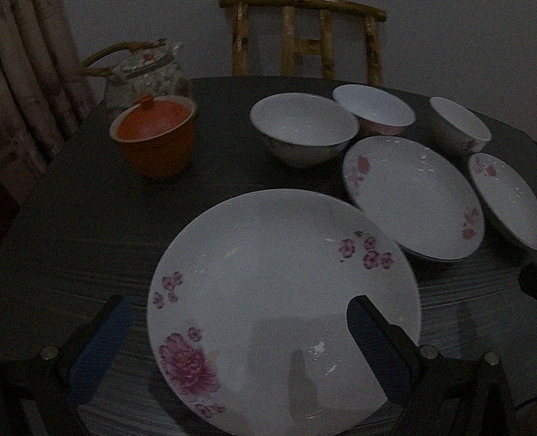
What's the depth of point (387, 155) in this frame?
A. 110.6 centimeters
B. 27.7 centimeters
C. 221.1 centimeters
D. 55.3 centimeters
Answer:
B
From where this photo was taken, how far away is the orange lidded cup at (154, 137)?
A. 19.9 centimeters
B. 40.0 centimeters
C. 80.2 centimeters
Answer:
A
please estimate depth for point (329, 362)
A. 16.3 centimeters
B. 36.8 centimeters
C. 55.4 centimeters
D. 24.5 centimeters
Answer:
A
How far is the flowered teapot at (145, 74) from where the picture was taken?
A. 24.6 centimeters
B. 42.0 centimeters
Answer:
A
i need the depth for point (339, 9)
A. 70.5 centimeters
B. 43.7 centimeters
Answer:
B
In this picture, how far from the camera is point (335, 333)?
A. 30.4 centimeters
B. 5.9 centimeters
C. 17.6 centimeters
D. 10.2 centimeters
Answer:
C
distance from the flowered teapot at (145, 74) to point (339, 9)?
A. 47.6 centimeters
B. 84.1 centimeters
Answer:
A
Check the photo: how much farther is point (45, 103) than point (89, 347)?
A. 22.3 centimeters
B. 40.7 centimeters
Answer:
B
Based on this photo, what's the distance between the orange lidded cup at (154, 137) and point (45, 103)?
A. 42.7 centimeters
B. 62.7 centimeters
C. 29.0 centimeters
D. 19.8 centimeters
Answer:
B
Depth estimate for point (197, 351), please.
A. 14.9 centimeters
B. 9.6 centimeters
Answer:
A
